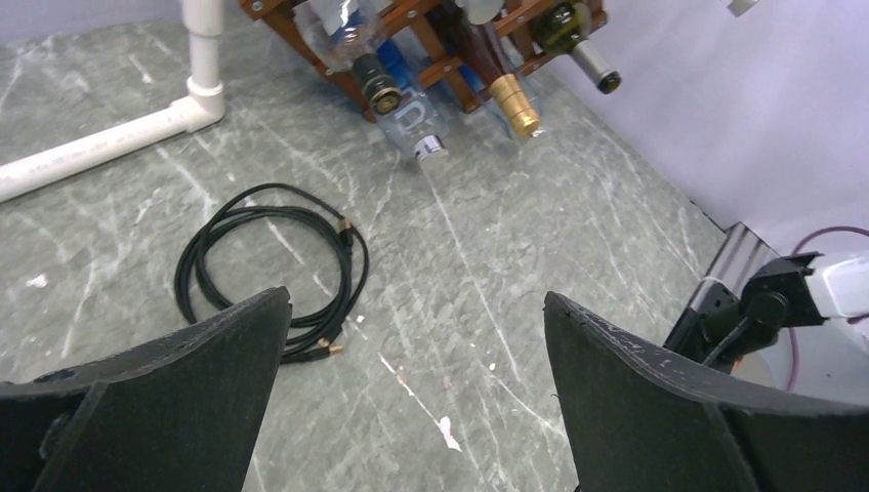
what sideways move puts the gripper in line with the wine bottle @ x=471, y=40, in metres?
0.044 metres right
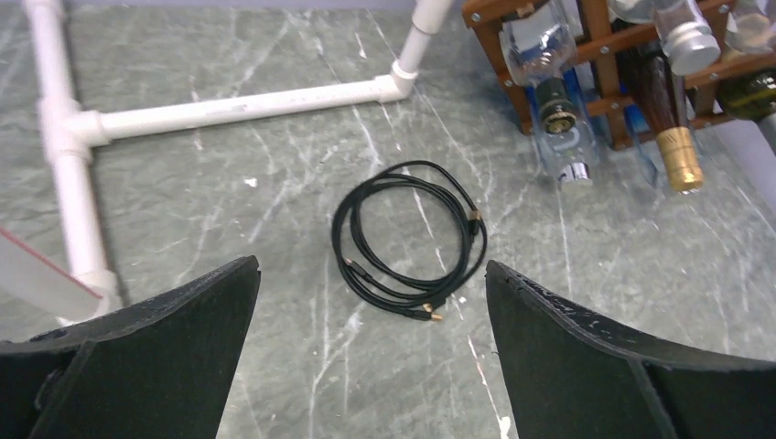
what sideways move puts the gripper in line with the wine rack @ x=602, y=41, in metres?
0.234 metres right
